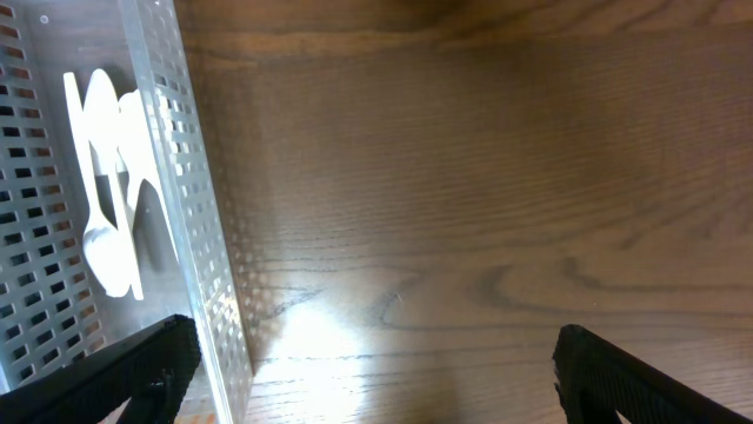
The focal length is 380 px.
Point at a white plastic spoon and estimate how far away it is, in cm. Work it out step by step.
Location: (100, 233)
Endpoints: (67, 73), (112, 296)
Size in pixels = sqrt((112 - 67)^2 + (296 - 73)^2) = 227 px
Actual size: about 16.7 cm
Depth = focal length * actual size / size in pixels = 380 * 16.7 / 227 = 28.0 cm
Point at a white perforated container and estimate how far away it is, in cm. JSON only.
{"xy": [74, 35], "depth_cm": 27.0}
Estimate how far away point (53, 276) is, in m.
0.260
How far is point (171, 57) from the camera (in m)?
0.250
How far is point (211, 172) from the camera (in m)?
0.294
